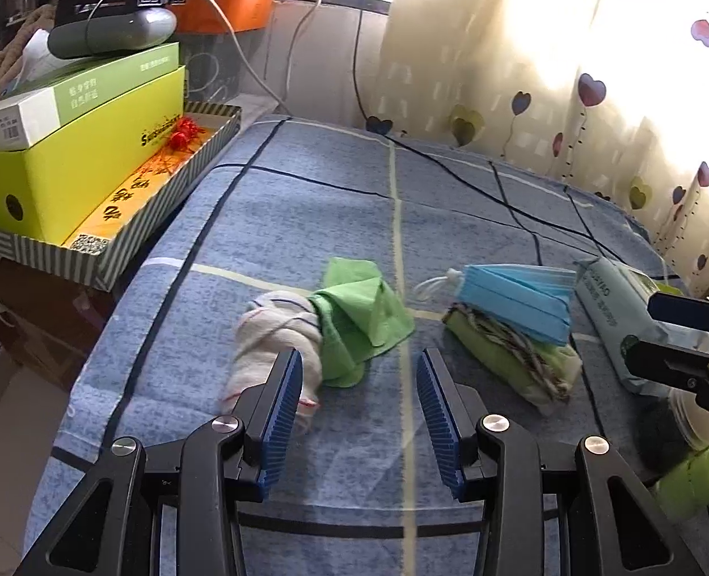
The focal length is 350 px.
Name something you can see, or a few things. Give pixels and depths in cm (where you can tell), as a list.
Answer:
- clear round container [665,422]
- rolled white sock [274,342]
- blue face mask [518,297]: 20.7 cm
- folded green patterned towel [518,359]: 21.6 cm
- green lid [693,478]
- yellow box [75,161]: 20.6 cm

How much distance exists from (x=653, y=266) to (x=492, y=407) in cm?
48.3

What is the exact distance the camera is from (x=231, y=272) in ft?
0.795

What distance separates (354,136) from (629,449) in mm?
499

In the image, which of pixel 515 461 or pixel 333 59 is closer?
pixel 515 461

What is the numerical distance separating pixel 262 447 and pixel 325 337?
12.0cm

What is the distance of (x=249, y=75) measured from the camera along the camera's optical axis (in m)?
0.543

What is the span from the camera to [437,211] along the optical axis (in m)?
0.356

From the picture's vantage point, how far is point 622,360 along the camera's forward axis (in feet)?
0.816

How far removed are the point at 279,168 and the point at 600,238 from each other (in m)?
0.499

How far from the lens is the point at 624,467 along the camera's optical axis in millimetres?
54

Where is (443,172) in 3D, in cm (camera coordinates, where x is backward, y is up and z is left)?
(-45.4, 16.0, -12.3)

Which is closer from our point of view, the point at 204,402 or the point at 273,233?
the point at 204,402

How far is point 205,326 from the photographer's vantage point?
0.205 meters

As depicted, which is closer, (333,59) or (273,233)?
(273,233)

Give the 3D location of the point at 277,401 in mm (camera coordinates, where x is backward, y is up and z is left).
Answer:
(-92, -32, 21)

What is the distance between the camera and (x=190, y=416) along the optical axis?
162mm

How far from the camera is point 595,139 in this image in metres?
0.518
